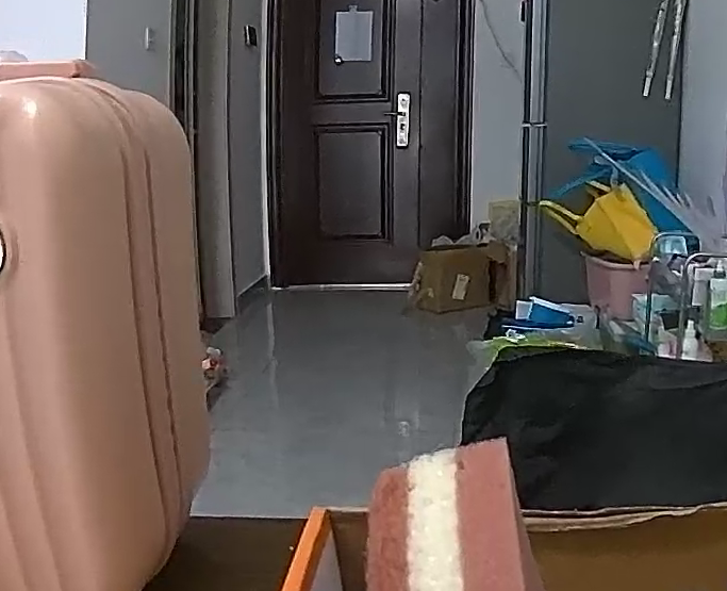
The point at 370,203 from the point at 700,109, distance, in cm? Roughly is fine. Approximately 250 cm.
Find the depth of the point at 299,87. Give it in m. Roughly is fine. I'd say 4.62 m.
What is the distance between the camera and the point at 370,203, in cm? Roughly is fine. I'd say 471 cm.
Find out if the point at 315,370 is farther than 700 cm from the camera No.
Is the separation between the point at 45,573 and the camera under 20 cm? No.
